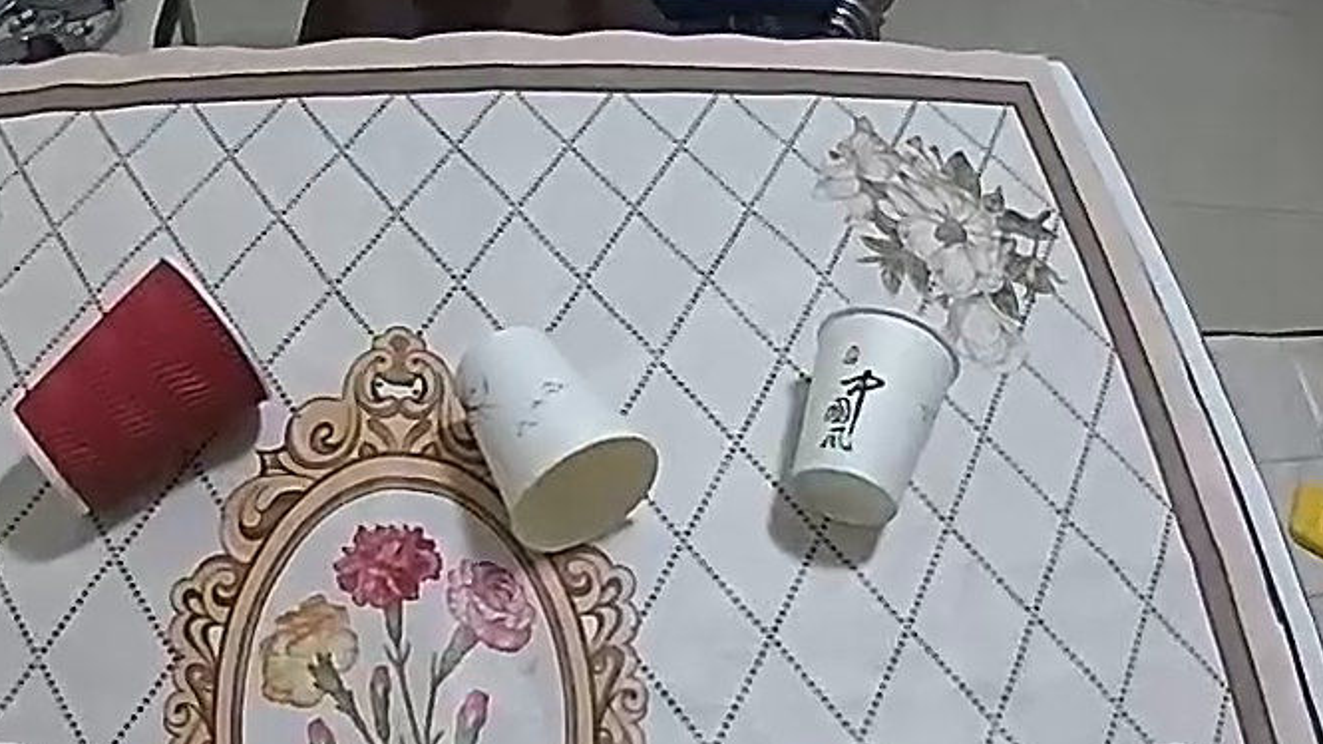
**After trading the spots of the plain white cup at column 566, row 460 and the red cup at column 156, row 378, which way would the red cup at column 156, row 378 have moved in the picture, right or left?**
right

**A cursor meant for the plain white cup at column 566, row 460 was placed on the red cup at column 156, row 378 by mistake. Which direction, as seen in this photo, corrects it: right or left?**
right

